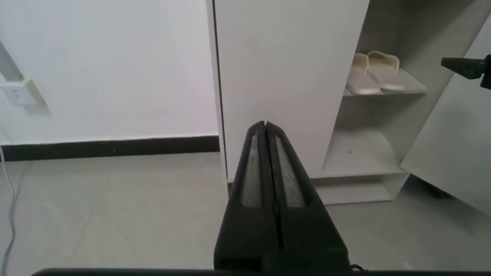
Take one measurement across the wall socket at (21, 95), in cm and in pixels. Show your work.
Real size ≈ 6.3 cm
Edge pixels: (20, 81), (23, 105)
Size in pixels = √((23 − 20)² + (105 − 81)²) = 24 px
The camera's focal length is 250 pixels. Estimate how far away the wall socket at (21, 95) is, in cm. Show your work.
Depth = focal length × real size ÷ size in pixels = 250 × 6.3 ÷ 24 = 65.6 cm
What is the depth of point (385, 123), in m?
0.666
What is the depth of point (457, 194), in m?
0.523
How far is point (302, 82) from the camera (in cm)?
41.5
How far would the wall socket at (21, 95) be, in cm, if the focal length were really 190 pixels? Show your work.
Depth = focal length × real size ÷ size in pixels = 190 × 6.3 ÷ 24 = 49.9 cm
